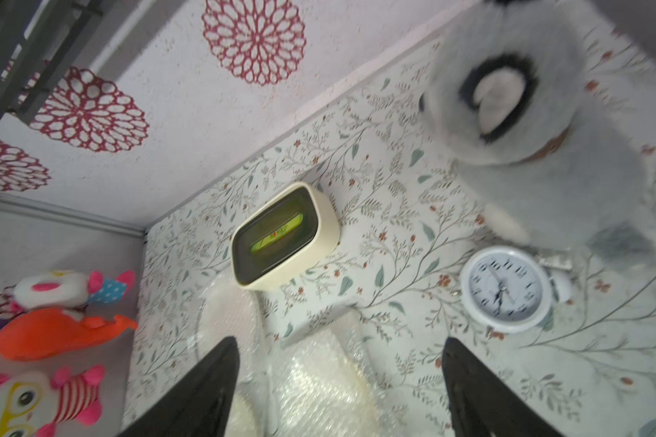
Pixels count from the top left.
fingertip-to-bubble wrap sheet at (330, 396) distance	33.6 cm
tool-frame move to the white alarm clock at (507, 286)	right 17.9 cm, down 9.6 cm and forward 14.4 cm
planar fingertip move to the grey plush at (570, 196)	right 19.9 cm and up 0.5 cm
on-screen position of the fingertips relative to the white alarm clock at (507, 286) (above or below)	below
